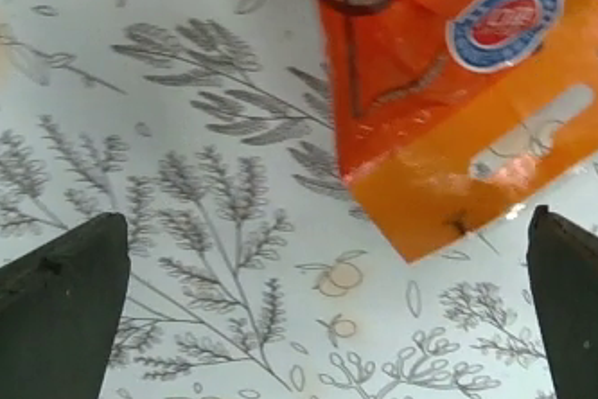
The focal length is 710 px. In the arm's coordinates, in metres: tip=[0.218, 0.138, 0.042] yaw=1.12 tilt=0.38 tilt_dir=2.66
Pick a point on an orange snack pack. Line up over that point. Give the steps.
Orange snack pack: pixel (471, 6)
Where the gripper would land: (328, 153)
Gap right in the image ≈ 0.026 m
Gap up in the image ≈ 0.050 m
Image right, in the arm's axes = (cos(yaw), sin(yaw)) = (cos(1.12), sin(1.12)) = (0.436, 0.900)
Image up, in the arm's axes = (-sin(yaw), cos(yaw)) = (-0.900, 0.436)
Move = gap right · image right + gap up · image up = 0.026 · (0.436, 0.900) + 0.050 · (-0.900, 0.436) = (-0.034, 0.045) m
New position = tip + move = (0.218, 0.138) + (-0.034, 0.045) = (0.184, 0.183) m
Distance to move = √((-0.034)² + 0.045²) = 0.056 m
Lined up to begin with (within 0.02 m)? 0.056 ≥ 0.02, so no
